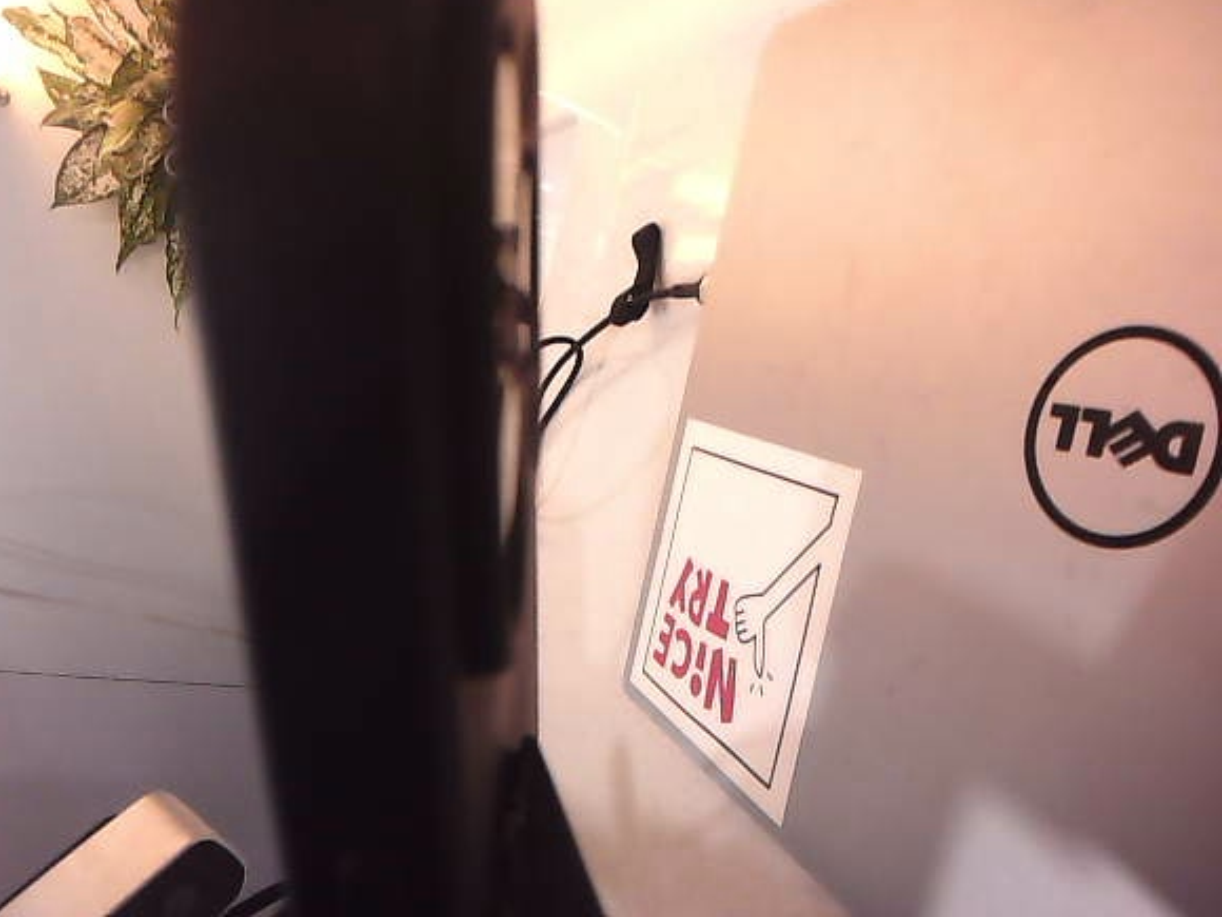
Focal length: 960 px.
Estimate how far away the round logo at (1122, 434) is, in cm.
17.0
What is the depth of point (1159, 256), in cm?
16.8
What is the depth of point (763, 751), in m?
0.248
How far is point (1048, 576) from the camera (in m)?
0.178
